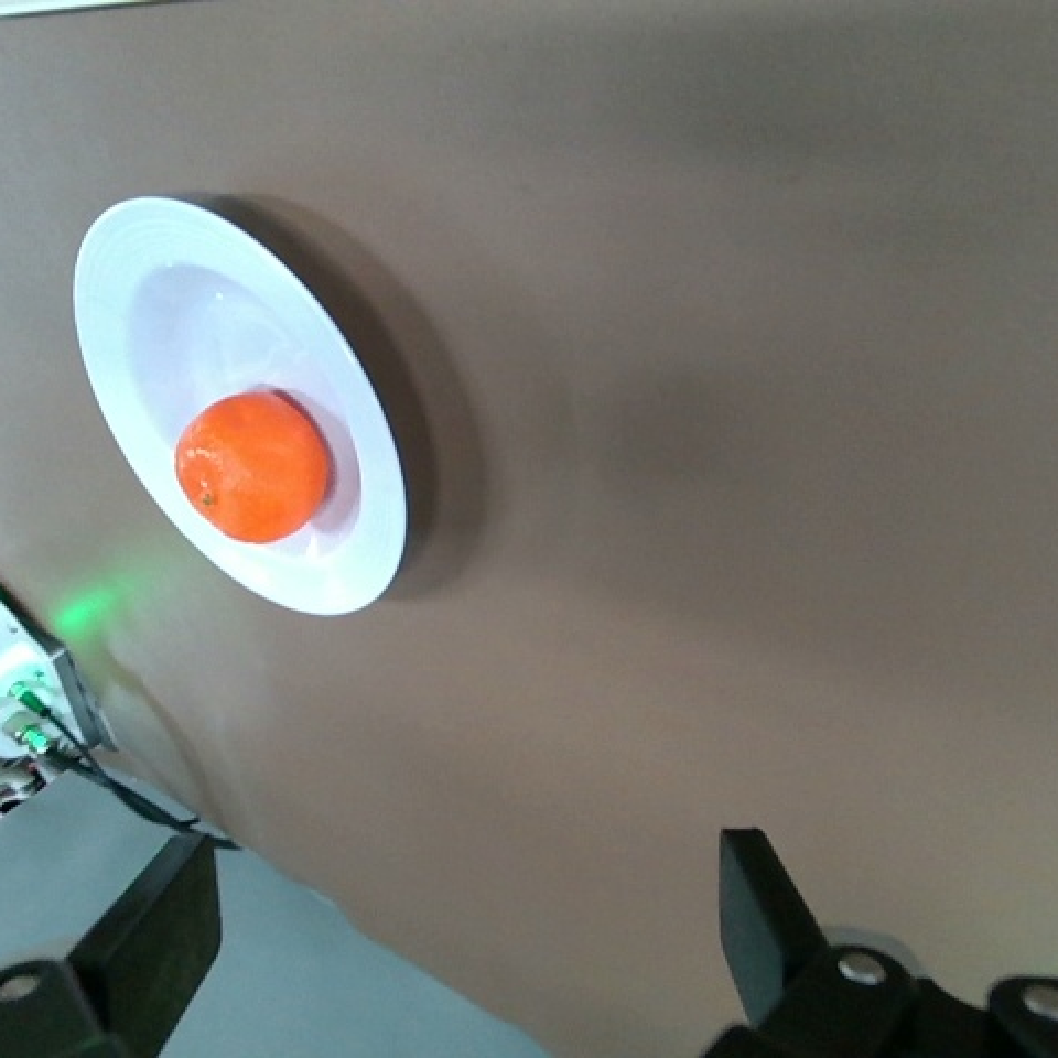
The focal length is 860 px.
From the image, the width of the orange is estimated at 7.0 cm.
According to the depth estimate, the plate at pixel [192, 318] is 42.2 cm from the camera.
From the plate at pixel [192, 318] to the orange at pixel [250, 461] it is 8.7 cm.
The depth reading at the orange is 39.4 cm.
